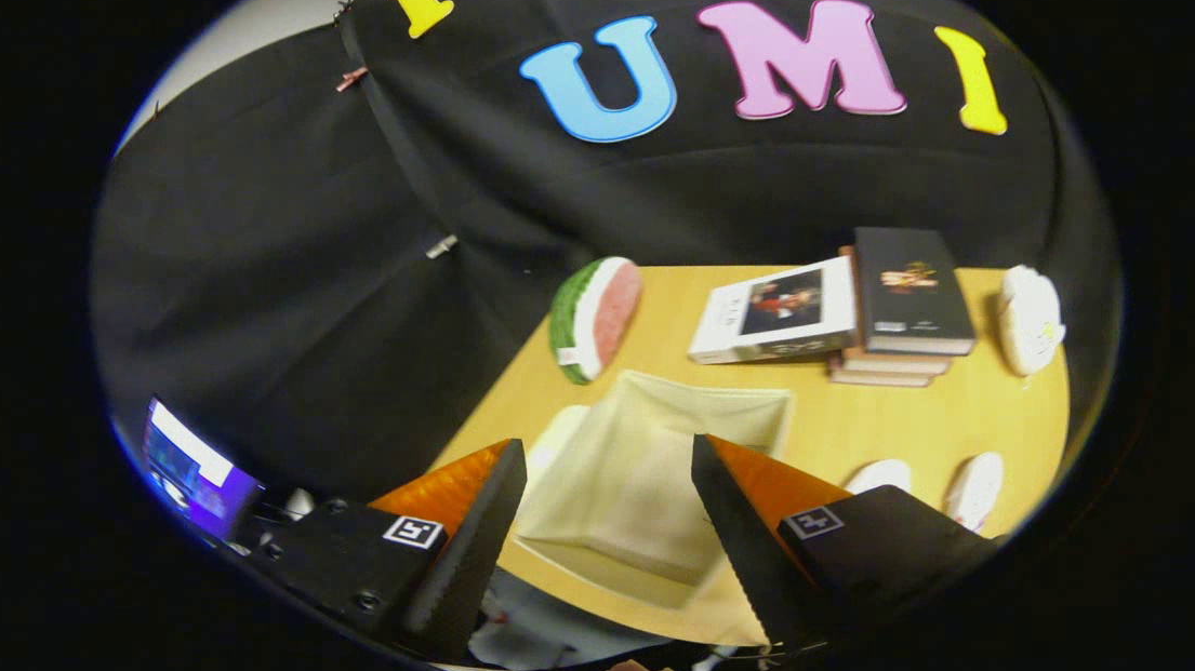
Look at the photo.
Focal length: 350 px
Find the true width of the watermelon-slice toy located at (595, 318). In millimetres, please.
138 millimetres
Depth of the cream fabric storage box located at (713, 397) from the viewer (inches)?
13.0 inches
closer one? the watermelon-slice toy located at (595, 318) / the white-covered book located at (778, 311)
the white-covered book
